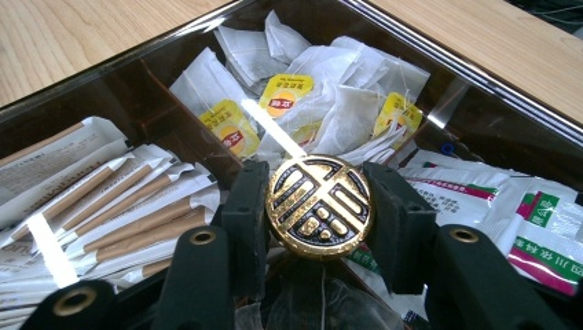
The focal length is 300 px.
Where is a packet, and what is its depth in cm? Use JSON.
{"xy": [288, 44], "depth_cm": 18.7}
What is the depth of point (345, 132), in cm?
15.2
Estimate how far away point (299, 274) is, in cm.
10.9
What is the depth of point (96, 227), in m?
0.126
